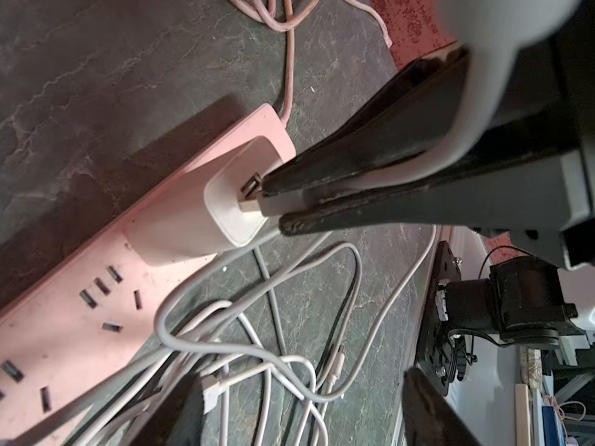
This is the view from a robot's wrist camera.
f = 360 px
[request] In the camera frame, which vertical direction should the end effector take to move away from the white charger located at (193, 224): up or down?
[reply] down
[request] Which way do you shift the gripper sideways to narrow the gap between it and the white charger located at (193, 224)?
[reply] left
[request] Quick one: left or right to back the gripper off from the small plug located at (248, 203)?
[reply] right
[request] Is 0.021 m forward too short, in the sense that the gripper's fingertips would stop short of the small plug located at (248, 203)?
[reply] Yes.
